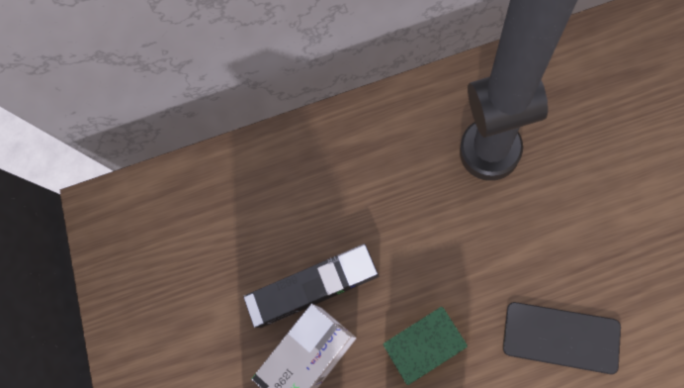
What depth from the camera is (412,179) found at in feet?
2.825

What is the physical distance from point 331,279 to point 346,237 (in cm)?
7.7

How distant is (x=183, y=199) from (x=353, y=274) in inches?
11.56

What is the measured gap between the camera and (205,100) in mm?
1026

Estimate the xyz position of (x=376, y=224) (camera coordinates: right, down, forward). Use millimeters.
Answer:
(50, 44, 852)

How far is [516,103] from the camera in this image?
2.017 feet

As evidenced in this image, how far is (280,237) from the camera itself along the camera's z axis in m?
0.866

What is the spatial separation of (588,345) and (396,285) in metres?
0.263

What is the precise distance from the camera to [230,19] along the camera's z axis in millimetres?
833

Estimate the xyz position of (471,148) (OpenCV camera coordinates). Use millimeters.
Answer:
(184, -64, 825)

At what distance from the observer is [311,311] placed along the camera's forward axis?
754 millimetres

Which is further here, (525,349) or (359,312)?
(359,312)

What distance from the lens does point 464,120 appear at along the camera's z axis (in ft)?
2.866

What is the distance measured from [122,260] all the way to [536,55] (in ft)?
2.180

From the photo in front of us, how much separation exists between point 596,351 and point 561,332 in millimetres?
49

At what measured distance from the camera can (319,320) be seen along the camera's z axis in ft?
2.461

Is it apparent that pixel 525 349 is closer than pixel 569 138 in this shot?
Yes

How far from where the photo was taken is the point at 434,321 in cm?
77.8

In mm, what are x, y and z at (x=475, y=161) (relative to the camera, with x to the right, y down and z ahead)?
(188, -45, 819)

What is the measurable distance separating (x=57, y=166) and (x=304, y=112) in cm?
117.8
